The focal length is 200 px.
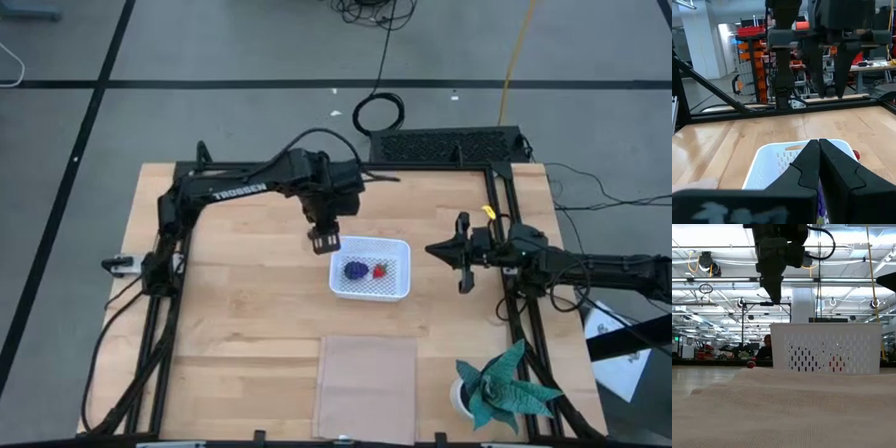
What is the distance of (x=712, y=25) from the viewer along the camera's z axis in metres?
4.881

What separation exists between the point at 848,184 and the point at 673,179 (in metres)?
0.471

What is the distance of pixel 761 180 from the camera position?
309 millimetres

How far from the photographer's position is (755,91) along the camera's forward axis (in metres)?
2.789

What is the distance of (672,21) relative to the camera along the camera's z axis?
15.792 feet

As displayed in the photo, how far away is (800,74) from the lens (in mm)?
2421

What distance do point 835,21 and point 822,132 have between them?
15.01 inches

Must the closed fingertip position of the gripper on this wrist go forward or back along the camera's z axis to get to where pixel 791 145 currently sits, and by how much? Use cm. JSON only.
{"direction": "forward", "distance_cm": 23.7}

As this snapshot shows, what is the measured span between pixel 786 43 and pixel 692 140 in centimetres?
47.3

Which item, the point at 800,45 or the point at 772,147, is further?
the point at 772,147

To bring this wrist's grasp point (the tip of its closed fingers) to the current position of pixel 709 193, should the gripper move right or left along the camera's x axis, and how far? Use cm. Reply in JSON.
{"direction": "left", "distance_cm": 3.1}

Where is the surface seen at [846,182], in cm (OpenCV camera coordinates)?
(1.9, 2.1, 6.0)

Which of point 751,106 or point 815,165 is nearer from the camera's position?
point 815,165

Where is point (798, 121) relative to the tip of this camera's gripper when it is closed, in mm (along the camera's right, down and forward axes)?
(29, 13, 562)

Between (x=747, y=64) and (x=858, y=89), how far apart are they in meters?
1.546

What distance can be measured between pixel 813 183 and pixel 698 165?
1.564ft

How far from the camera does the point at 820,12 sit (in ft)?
0.850

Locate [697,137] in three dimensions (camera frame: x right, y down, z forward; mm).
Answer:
(-265, 77, 634)

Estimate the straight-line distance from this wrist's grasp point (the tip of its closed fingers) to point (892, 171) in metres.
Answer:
0.337

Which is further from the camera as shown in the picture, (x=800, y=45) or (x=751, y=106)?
(x=751, y=106)

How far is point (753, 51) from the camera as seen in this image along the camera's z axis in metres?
2.614

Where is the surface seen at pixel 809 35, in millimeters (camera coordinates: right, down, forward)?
(37, -108, 285)

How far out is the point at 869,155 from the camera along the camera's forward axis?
0.428 m

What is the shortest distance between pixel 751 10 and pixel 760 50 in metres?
2.743

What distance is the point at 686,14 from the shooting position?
4787 millimetres

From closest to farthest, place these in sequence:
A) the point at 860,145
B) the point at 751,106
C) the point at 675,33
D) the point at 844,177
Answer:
the point at 844,177 < the point at 860,145 < the point at 751,106 < the point at 675,33

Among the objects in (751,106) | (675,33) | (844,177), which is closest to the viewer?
(844,177)
